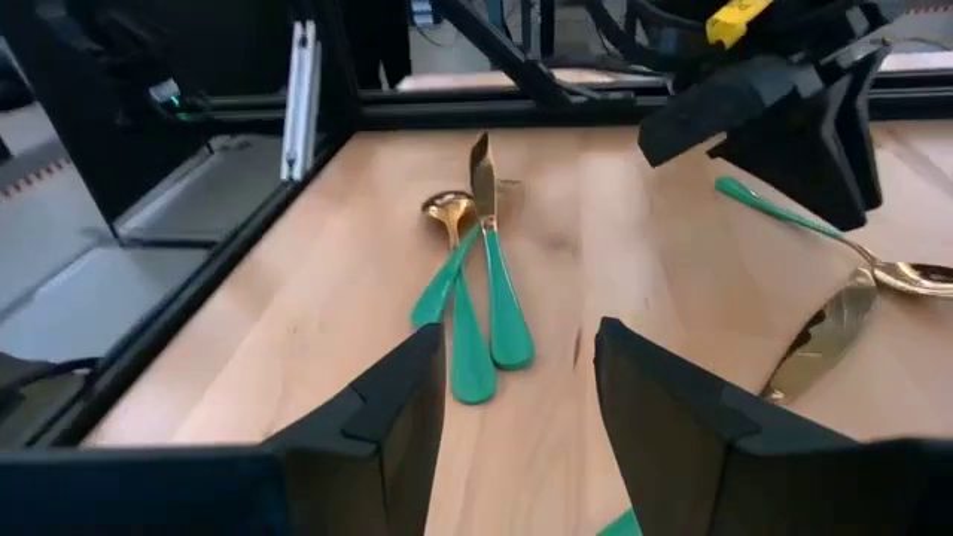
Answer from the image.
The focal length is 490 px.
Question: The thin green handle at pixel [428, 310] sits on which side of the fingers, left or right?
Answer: left

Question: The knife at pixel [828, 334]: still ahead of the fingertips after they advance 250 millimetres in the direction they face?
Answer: No.

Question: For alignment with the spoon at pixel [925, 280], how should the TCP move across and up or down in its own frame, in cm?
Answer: right by 22.7, then down by 3.8

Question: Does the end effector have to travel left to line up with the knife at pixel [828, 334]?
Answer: No.

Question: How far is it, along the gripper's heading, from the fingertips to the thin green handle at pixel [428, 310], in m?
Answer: 0.153

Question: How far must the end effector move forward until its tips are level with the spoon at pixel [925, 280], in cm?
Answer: 13.8

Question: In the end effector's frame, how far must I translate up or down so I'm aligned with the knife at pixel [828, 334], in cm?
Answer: down by 5.4

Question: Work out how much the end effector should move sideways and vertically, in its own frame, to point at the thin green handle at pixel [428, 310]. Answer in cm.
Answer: left by 3.6, then down by 6.2

